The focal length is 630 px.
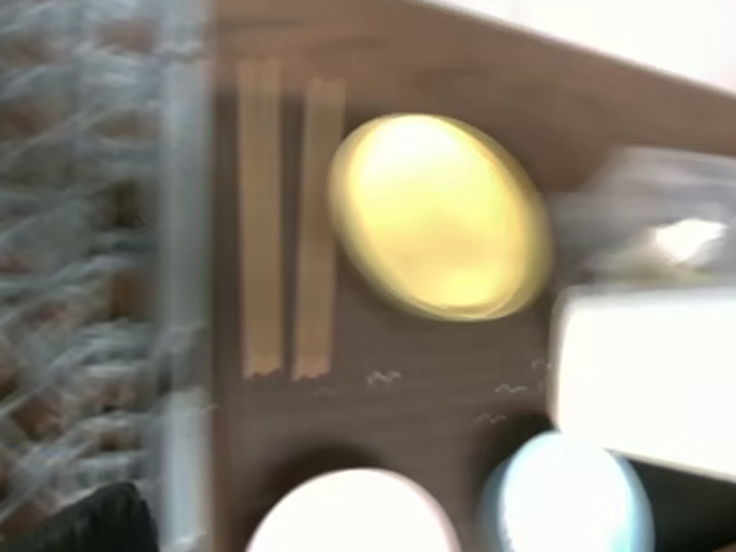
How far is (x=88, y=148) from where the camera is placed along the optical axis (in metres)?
0.422

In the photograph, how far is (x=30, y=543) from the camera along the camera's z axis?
0.075m

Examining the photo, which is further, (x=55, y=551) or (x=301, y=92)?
(x=301, y=92)

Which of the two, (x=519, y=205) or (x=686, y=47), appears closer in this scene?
(x=519, y=205)

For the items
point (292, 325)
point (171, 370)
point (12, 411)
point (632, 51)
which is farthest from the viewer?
point (632, 51)

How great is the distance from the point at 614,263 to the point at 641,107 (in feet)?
0.905

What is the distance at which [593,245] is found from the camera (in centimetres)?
59.7

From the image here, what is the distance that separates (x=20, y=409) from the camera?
35.1 cm

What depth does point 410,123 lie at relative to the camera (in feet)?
1.770

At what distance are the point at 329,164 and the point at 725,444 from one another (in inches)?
14.59

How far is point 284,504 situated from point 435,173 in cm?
31.0

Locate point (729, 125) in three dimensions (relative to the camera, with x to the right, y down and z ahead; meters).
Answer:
(0.510, -0.214, 0.841)

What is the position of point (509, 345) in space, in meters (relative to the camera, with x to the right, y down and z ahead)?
(0.118, 0.057, 0.513)

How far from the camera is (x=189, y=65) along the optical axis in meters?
0.374

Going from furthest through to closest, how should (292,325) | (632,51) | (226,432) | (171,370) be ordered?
(632,51), (292,325), (226,432), (171,370)

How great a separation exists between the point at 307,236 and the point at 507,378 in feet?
0.634

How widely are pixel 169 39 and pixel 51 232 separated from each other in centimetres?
13.1

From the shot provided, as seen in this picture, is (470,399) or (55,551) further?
(470,399)

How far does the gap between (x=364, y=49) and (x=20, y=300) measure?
35.7 centimetres

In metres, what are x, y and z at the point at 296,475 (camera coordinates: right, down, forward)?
(-0.044, 0.125, 0.401)

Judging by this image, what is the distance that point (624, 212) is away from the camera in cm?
63.7

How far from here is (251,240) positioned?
0.453m

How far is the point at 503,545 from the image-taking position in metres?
0.435
